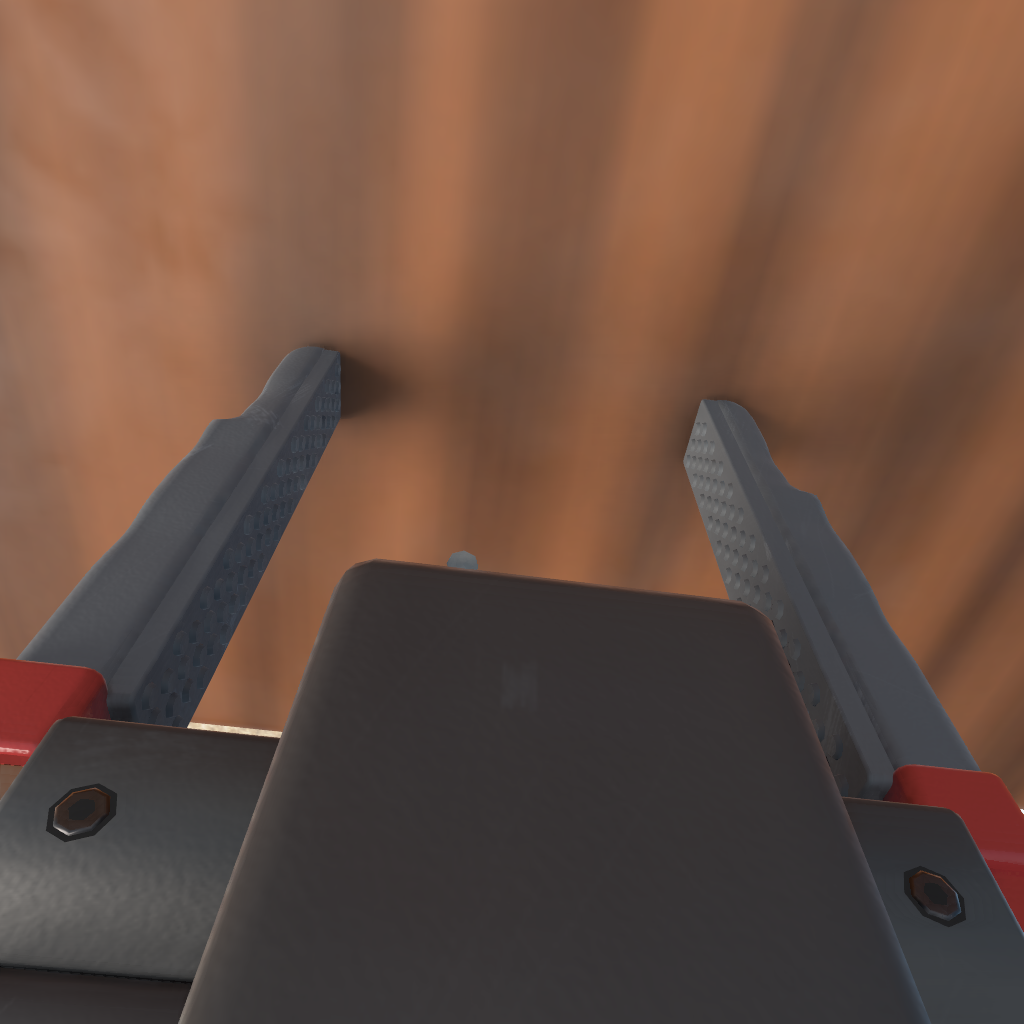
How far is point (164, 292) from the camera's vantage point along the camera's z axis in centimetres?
15.4

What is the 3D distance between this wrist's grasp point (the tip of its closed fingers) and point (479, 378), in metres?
0.011

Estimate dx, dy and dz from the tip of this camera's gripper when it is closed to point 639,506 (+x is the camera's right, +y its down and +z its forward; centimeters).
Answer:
(3.0, 2.2, 1.4)

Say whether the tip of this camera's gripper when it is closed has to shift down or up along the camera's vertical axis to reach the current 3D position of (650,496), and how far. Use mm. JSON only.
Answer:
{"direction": "down", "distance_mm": 20}

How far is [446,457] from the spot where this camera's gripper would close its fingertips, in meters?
0.022

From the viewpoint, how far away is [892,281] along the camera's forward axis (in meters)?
0.149

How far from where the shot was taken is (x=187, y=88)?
0.435 ft

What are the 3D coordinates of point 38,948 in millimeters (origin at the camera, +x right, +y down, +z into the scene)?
(-31, 28, 48)

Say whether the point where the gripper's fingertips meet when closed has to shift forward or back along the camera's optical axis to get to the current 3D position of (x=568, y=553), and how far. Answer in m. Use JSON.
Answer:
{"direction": "forward", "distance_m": 0.023}

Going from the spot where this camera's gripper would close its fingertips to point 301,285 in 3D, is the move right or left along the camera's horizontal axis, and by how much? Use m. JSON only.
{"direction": "left", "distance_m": 0.045}

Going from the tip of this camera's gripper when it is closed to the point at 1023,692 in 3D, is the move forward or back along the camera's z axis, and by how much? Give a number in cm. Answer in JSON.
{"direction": "forward", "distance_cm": 4.7}

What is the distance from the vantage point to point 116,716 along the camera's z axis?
0.079 metres

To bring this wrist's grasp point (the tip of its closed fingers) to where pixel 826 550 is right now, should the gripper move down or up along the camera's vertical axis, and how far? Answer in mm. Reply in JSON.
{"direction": "down", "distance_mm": 30}

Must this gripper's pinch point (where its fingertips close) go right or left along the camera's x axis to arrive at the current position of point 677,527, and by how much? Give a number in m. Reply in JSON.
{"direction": "right", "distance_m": 0.040}

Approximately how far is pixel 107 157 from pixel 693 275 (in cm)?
11.7

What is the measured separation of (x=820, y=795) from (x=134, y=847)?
0.048m

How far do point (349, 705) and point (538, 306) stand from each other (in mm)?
127

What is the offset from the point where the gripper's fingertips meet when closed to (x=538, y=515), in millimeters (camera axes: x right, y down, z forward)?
(5, 25, 16)

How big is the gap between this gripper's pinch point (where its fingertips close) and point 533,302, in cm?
2.5

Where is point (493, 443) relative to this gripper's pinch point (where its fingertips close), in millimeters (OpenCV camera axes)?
(-6, 8, 5)
